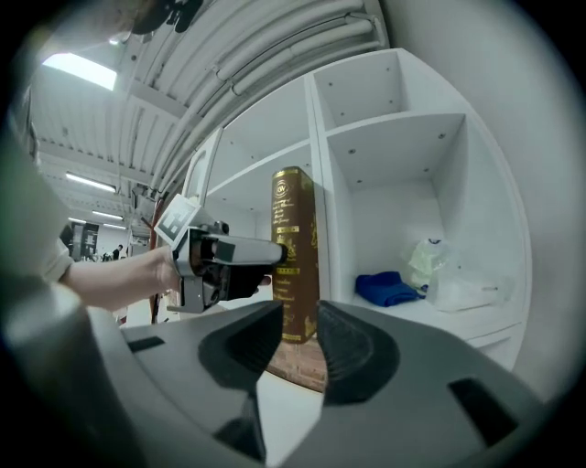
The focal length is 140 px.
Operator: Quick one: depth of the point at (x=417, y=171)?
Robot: Its depth is about 27.4 cm.
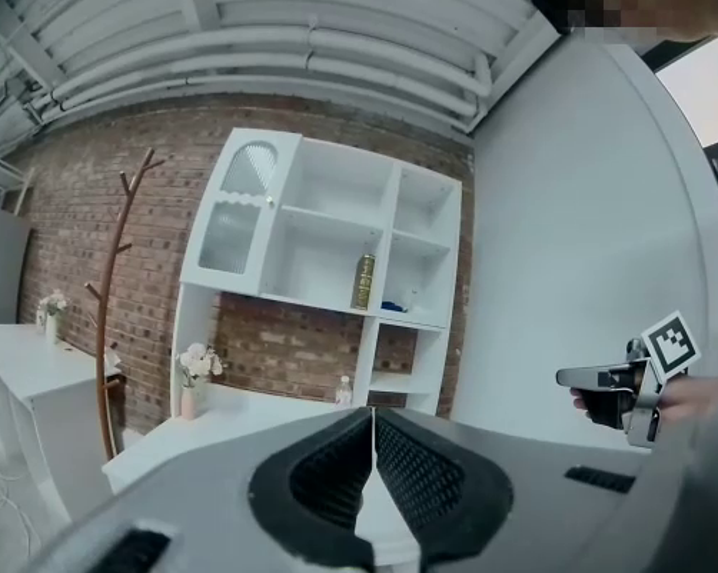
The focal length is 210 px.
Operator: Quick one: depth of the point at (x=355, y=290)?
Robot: Its depth is about 89.6 cm.
